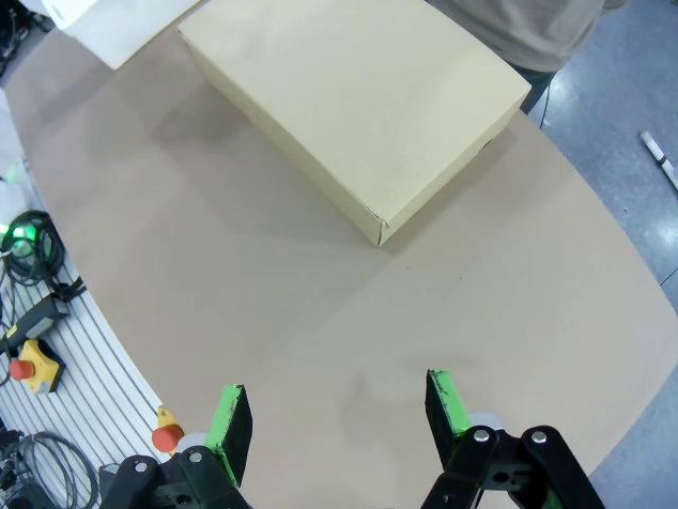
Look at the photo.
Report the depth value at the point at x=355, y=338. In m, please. The depth is 0.428 meters.
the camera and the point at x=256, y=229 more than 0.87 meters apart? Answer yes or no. No.
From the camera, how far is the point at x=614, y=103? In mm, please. I'd say 1356 millimeters.
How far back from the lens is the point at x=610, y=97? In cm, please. 136.2 centimeters from the camera.
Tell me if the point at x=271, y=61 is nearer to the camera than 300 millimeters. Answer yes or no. No.
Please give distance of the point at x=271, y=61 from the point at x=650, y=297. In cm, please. 55.7 centimeters or so.
